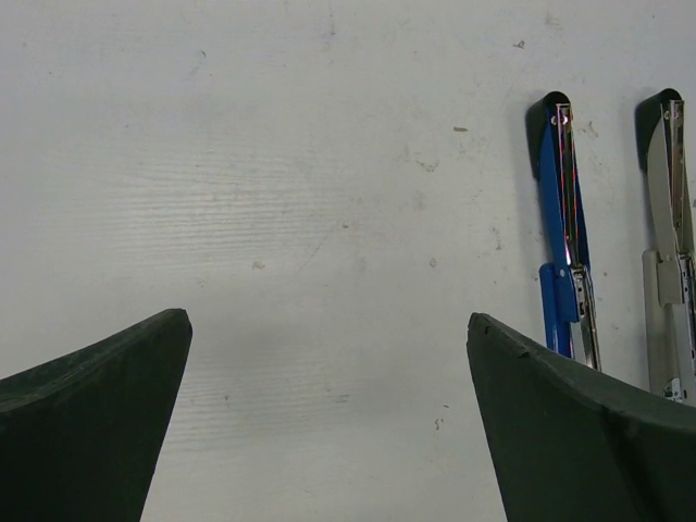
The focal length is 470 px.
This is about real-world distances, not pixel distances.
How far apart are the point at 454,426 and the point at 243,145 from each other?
0.908ft

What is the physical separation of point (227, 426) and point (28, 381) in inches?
10.71

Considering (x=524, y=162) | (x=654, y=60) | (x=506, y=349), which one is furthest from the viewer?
(x=654, y=60)

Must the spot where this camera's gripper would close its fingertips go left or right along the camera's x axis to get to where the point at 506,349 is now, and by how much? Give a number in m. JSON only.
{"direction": "right", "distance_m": 0.045}

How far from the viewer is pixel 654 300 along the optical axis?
42.4 centimetres

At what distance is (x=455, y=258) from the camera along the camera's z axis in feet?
1.25

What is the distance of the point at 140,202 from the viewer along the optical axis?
1.059 feet

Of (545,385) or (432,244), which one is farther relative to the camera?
(432,244)

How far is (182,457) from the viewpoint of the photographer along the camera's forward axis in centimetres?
33.1

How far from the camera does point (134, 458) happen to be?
110mm

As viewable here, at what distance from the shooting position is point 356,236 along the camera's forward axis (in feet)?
1.19

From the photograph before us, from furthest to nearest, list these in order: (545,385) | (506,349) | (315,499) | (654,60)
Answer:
(654,60)
(315,499)
(506,349)
(545,385)

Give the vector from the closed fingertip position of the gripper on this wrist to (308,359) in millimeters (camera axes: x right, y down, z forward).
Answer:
(-23, 55, 204)

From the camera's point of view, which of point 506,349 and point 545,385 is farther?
point 506,349

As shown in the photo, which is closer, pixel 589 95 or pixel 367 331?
pixel 367 331

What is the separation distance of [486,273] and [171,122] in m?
0.27

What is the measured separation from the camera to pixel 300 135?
35.0 centimetres

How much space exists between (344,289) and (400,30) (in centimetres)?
20.7

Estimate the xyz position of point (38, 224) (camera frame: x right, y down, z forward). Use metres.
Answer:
(-0.205, -0.024, 0.307)

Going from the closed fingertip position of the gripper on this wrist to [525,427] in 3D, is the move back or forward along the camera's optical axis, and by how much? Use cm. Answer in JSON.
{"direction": "back", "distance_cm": 4.8}

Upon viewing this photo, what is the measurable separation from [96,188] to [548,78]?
368mm

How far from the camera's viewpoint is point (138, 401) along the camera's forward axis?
112 millimetres

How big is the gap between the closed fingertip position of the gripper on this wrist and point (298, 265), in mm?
204

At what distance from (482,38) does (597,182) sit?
160mm

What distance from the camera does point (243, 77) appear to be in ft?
1.11

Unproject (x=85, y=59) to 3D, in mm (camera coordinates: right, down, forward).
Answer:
(-176, -135, 313)

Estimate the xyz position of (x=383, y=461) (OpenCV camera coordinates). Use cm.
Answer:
(2.8, 15.9, 36.9)
